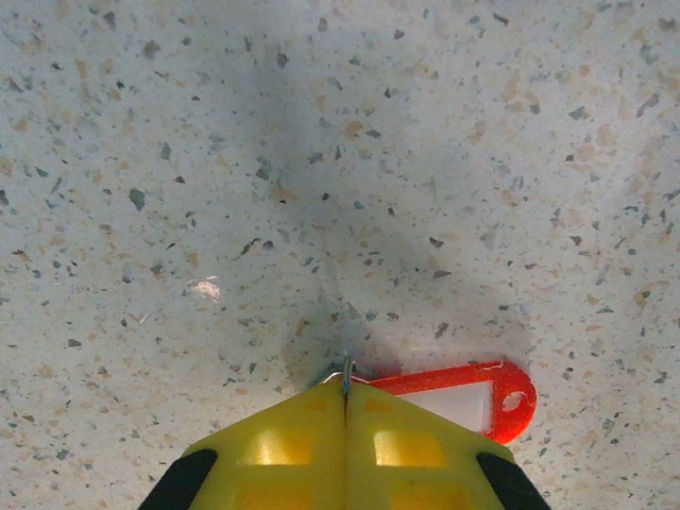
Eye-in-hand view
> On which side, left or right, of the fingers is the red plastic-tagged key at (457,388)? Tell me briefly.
Hmm, right.
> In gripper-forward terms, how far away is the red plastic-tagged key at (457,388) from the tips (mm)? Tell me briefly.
I'd say 8 mm.
